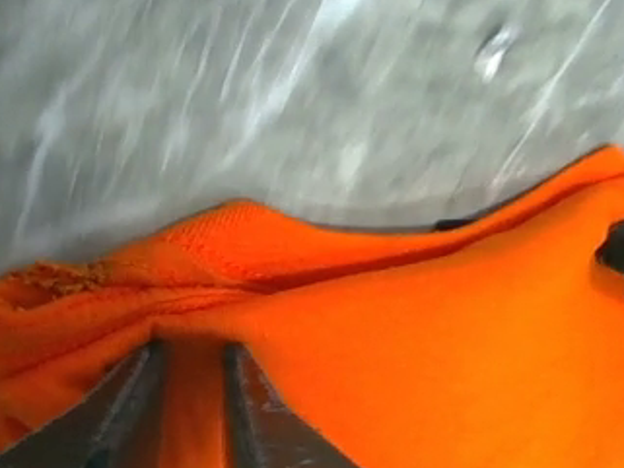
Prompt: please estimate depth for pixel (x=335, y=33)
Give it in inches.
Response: 6.2 in

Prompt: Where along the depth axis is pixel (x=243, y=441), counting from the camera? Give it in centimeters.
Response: 9.5 cm

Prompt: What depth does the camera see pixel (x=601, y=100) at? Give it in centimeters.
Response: 22.6 cm

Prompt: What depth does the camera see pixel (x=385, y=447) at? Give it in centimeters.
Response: 19.2 cm

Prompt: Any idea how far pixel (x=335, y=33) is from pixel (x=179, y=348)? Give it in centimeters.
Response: 7.1 cm

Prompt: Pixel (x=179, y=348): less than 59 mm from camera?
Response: no

